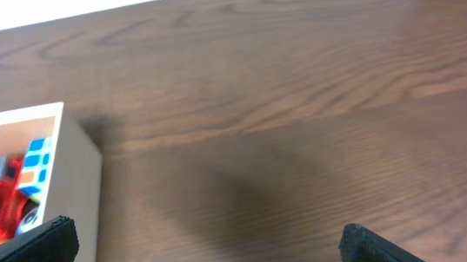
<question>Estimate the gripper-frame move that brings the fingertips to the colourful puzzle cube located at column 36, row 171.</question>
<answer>Left 16.8 centimetres, down 7.1 centimetres, forward 16.5 centimetres.</answer>
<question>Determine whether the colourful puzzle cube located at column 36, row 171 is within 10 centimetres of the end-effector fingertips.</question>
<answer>No.</answer>
